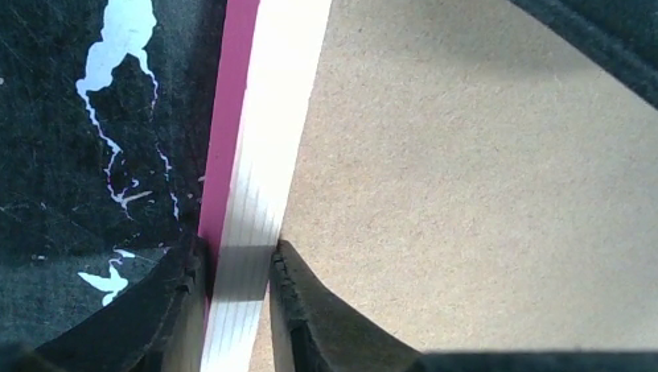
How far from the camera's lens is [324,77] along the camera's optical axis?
4.96 inches

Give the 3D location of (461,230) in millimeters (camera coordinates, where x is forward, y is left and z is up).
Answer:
(174, -38, -13)

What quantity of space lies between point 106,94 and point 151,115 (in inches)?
0.45

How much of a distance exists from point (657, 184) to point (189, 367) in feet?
0.543

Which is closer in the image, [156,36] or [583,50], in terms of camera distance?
[583,50]

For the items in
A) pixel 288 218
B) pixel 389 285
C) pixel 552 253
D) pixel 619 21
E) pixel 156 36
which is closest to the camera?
pixel 619 21

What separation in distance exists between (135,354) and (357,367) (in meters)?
0.029

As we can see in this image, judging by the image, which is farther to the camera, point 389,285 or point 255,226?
point 389,285

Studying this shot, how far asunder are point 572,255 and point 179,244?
0.135 metres

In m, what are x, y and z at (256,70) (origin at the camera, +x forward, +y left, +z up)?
(0.114, 0.015, 0.023)

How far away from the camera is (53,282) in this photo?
0.141 meters

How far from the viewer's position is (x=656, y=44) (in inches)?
3.18

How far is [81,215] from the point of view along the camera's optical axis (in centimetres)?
13.3

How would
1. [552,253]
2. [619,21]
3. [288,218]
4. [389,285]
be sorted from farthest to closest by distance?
[552,253] → [389,285] → [288,218] → [619,21]

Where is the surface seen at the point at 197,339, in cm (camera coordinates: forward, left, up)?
(11.6, 2.7, -3.2)

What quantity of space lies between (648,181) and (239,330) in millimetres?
138

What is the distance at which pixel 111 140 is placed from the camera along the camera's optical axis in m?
0.125

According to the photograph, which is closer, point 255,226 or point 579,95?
point 255,226

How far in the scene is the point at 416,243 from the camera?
17.0 cm

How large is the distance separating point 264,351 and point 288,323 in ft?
0.294

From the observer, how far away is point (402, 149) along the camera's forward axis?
0.147 meters

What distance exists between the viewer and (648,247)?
0.718ft

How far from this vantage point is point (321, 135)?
13.5cm
